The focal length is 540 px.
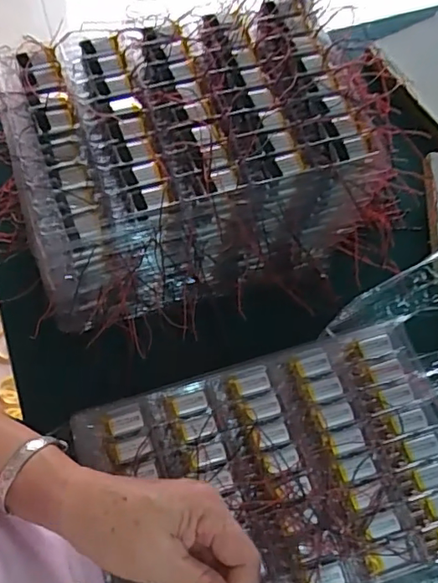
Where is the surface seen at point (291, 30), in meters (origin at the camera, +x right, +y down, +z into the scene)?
(0.066, -0.242, 0.549)

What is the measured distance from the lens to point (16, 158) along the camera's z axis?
0.478 meters

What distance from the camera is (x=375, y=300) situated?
2.104 ft

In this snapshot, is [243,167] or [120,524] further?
[243,167]

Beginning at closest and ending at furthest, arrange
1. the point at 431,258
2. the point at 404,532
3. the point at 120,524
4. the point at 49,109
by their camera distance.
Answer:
the point at 120,524 → the point at 404,532 → the point at 49,109 → the point at 431,258

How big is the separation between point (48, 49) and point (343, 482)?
493 millimetres

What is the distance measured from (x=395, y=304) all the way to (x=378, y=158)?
0.667ft

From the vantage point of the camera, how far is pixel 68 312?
556mm

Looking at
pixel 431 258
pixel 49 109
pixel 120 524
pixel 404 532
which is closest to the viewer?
pixel 120 524

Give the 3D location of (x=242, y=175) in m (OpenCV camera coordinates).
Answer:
(0.018, -0.097, 0.478)

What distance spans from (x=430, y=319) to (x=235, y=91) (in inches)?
13.07

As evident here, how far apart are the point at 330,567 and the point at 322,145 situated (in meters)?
0.357

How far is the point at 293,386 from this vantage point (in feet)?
1.627

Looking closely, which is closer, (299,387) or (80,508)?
(80,508)

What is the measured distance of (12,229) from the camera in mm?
617

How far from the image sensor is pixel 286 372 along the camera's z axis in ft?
1.644

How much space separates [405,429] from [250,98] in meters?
0.328

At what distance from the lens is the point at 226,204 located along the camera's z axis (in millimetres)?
486

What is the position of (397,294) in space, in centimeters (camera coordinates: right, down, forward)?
(20.2, 0.6, 64.7)

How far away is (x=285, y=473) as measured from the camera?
1.514 feet

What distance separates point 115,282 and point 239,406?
174 mm

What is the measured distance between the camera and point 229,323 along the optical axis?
67.2cm
